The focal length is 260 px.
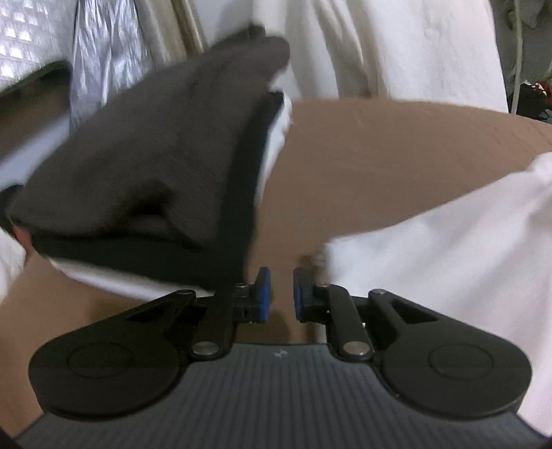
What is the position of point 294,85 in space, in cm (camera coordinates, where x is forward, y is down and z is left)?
(67.4, -39.1, -4.7)

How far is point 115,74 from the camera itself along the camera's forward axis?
0.602m

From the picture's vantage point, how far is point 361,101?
1.415 feet

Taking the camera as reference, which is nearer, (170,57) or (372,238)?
(372,238)

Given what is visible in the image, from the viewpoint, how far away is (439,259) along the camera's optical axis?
0.545 feet

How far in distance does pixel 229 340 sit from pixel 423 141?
13.57 inches

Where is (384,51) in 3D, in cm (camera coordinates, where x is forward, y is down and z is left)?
(49.0, -41.3, -25.8)

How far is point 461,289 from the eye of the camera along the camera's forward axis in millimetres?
150

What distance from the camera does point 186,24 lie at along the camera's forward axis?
719 millimetres

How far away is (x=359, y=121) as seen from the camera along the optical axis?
370 millimetres

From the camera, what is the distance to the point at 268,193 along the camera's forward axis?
0.271 metres

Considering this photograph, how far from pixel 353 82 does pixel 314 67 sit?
0.369 ft

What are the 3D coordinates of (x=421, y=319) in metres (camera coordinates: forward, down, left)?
(0.075, 0.034, -0.050)

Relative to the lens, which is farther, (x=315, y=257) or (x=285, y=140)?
(x=285, y=140)

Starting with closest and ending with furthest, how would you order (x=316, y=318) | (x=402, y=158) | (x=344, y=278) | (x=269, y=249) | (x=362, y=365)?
(x=362, y=365) → (x=316, y=318) → (x=344, y=278) → (x=269, y=249) → (x=402, y=158)

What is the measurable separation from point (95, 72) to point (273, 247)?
0.807 metres

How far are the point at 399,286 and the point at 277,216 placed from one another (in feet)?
0.423

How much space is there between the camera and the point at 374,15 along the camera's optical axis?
44.5 centimetres

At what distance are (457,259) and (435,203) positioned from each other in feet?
0.227

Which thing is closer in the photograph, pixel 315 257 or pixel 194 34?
pixel 315 257

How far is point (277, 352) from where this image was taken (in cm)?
6.4

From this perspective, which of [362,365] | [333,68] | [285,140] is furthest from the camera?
[333,68]

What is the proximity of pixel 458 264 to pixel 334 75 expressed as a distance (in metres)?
0.626
